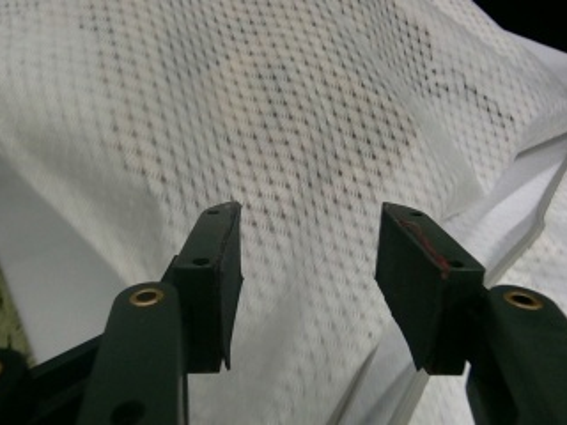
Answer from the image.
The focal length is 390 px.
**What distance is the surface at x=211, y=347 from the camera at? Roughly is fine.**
8 cm

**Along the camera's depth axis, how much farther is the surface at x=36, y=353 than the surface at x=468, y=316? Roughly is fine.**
11 cm

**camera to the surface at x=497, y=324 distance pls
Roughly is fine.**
7 cm

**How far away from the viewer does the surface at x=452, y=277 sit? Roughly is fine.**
7 cm

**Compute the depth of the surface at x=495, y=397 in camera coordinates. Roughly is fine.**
7 cm

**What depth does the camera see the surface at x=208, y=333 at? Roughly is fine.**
8 cm

